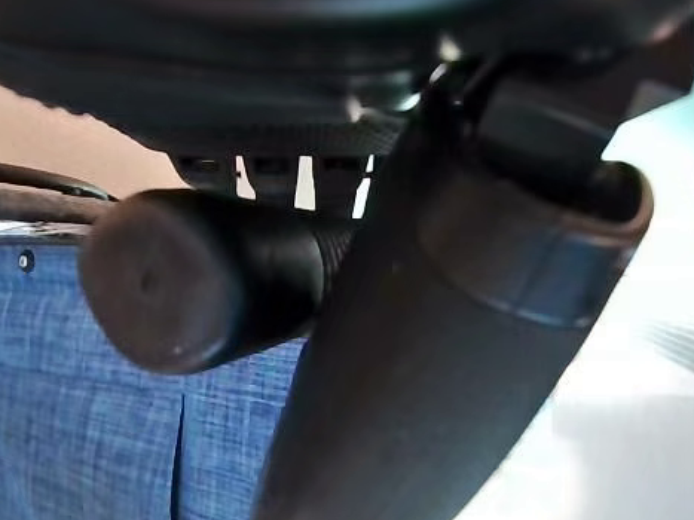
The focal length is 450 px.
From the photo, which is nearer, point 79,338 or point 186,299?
point 186,299

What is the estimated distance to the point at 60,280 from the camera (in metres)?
0.27

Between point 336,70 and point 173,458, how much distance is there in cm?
23.4

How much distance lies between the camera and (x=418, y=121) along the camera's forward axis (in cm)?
5.7

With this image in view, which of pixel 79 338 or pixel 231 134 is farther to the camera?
pixel 79 338

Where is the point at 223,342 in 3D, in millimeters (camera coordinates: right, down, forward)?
(-20, 13, 70)

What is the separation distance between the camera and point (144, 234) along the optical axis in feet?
0.23

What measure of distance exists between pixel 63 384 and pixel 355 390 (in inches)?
10.88

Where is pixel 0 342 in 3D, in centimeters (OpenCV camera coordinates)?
(-23.2, 5.5, 28.5)

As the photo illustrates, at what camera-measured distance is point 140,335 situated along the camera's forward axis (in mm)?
72

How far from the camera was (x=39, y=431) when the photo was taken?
0.27 m

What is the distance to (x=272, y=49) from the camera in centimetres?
5.1

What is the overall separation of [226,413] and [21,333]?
16.5cm

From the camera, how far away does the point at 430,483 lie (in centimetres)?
5.9

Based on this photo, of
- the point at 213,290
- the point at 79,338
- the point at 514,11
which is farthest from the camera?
the point at 79,338

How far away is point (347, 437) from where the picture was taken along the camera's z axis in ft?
0.19

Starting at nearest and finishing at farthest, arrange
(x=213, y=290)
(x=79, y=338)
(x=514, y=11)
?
(x=514, y=11)
(x=213, y=290)
(x=79, y=338)

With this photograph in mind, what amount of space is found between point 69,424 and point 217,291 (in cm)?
25.9

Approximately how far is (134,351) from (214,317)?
0.02 meters

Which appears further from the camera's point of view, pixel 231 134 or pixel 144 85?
pixel 231 134

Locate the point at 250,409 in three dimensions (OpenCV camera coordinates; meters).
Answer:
(-0.048, 0.074, 0.215)

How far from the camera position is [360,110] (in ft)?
0.21

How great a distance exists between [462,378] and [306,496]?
3.0 centimetres
